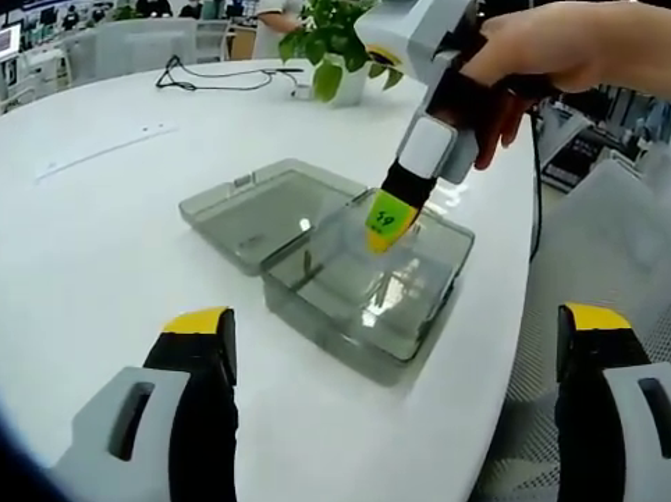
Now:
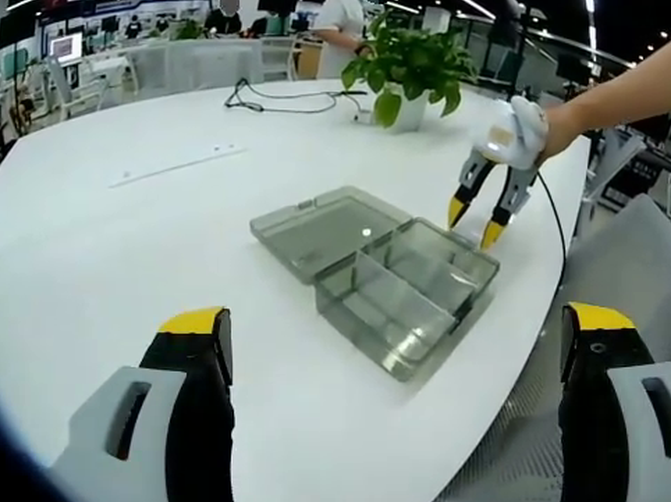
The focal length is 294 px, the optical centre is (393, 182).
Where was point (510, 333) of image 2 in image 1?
[493, 311]
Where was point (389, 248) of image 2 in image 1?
[343, 225]
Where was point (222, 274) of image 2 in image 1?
[152, 272]
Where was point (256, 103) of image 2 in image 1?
[188, 82]
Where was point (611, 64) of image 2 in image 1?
hidden
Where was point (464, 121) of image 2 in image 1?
[408, 94]
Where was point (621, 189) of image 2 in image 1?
[562, 166]
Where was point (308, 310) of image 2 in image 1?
[257, 307]
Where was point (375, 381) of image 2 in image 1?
[351, 386]
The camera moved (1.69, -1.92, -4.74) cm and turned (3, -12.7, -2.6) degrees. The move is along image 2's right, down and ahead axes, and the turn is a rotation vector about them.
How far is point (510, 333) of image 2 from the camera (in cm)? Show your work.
Match in image 1: (493, 311)
Lens distortion: too large to triangulate
Depth by eye ≈ 26.0 cm
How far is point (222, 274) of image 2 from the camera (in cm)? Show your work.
Match in image 1: (152, 272)
Lens distortion: too large to triangulate
Depth by eye ≈ 25.8 cm
